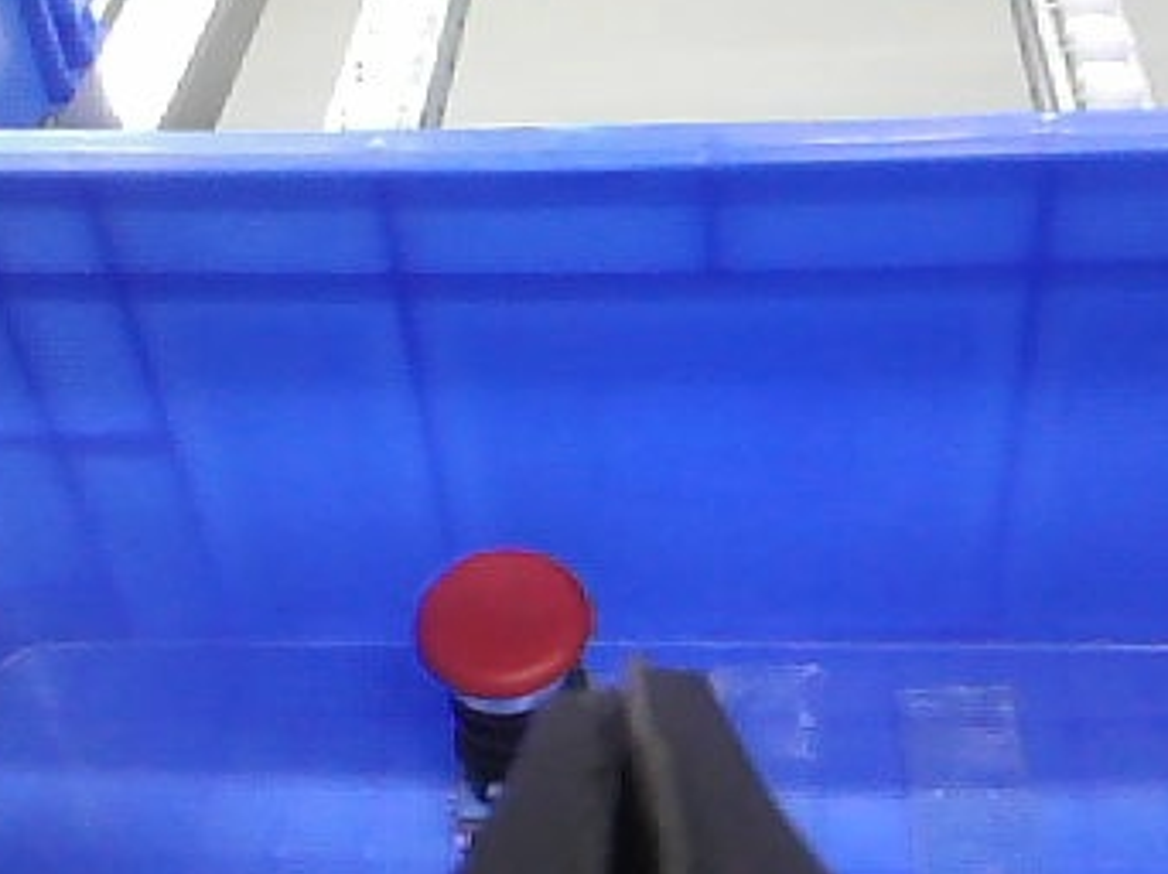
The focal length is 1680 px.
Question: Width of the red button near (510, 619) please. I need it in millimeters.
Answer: ~38 millimeters.

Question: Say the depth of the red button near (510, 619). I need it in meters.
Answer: ~0.368 meters.

